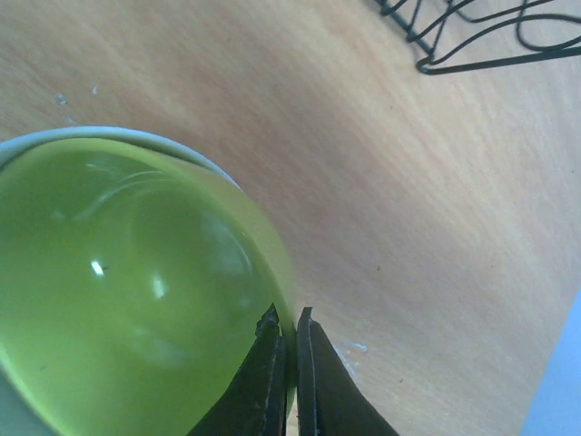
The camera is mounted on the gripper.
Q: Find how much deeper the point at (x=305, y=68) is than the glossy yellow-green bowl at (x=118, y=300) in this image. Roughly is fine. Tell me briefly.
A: That's about 59mm.
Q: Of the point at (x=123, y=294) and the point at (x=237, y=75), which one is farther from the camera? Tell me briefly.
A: That would be the point at (x=237, y=75).
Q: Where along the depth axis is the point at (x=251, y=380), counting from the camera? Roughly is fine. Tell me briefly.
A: That's 62mm.
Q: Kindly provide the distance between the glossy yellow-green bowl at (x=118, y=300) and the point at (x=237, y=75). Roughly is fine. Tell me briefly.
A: The distance is about 125mm.
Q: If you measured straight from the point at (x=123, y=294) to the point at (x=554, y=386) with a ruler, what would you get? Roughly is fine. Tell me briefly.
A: Just about 597mm.
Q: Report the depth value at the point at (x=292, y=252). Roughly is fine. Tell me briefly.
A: 224mm or so.
